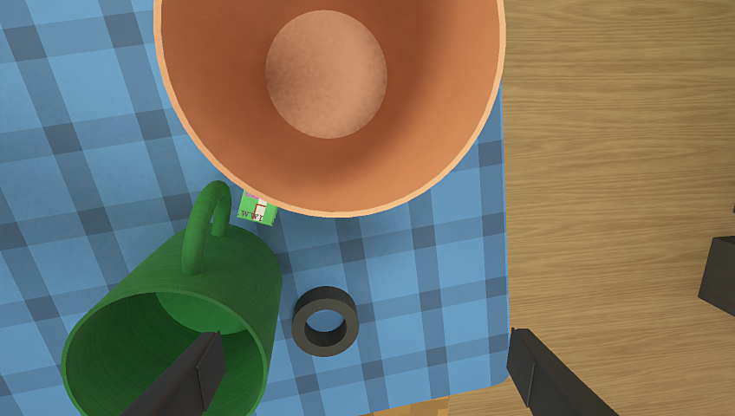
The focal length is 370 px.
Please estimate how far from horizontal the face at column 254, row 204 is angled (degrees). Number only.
0
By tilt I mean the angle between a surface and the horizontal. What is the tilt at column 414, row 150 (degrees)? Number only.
89
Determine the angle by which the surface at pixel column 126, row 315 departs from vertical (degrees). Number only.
1
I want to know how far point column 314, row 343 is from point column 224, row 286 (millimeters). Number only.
116
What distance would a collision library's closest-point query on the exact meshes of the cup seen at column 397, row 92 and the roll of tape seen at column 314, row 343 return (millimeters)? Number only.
111
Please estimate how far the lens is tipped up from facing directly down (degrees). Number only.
18
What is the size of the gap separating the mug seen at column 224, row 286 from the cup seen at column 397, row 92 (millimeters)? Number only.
39
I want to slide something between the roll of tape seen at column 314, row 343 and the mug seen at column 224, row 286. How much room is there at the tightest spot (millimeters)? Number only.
13
